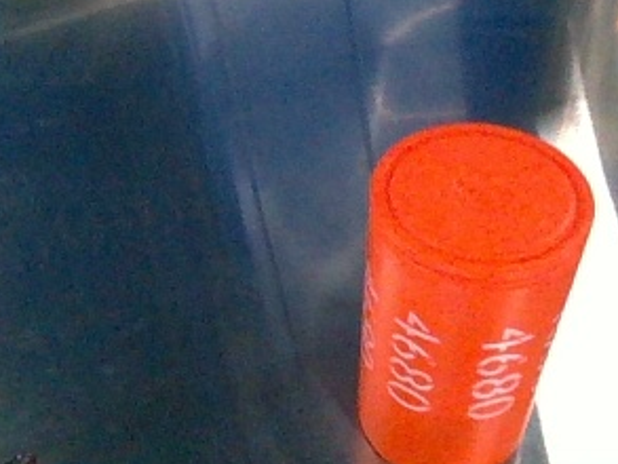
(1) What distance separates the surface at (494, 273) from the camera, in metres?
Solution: It's about 0.169 m away.
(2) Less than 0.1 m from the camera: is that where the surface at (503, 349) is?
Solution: No
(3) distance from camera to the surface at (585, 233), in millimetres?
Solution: Around 175 mm.
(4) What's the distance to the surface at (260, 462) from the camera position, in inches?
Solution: About 9.1 in.
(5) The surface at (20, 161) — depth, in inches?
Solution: 13.3 in.
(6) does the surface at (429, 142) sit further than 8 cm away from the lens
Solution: Yes
